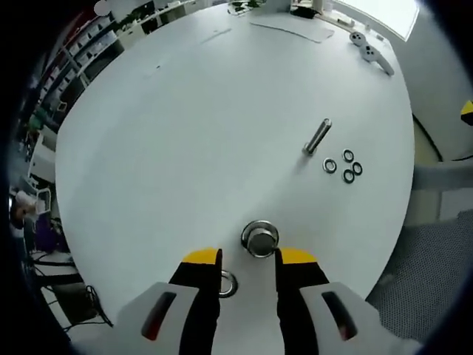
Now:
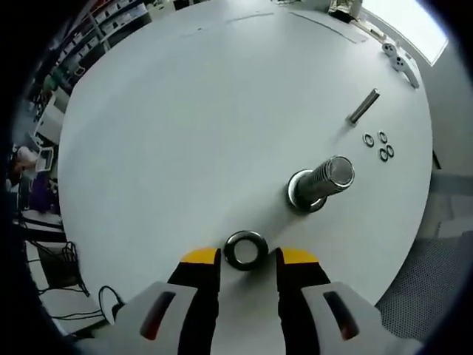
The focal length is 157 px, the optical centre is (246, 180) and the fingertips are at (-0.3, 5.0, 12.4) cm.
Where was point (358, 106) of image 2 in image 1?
[313, 136]
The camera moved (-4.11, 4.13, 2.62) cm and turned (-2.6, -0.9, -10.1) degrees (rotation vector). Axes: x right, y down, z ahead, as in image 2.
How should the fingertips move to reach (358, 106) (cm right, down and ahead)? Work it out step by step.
Same point in image 1: (313, 136)
Lens distortion: too large to triangulate
Depth by eye: about 15.9 cm
Right of the camera: about 15.6 cm
Down from the camera: about -10.3 cm
Offset = (right, down, depth) - fingertips = (15.6, -10.3, 15.9) - (-0.3, 5.0, 12.4) = (15.9, -15.3, 3.5) cm
If I closed now, would that point be between the fingertips? no
